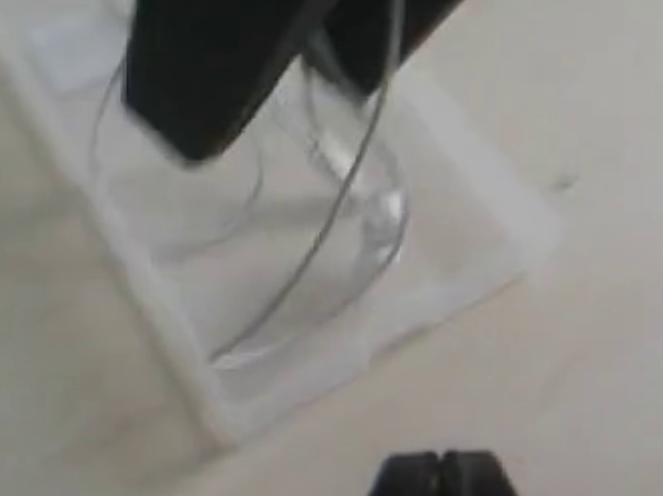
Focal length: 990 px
[INFO] distant one of the spot at x=306, y=358, the spot at x=597, y=137: spot at x=597, y=137
[INFO] distant one of the spot at x=318, y=484, the case located at x=473, y=256: case located at x=473, y=256
[INFO] the spot at x=113, y=250 distance from the case located at x=473, y=256 (centimetres): 10.7
[INFO] the spot at x=394, y=378 camera distance (centimetres): 27.9
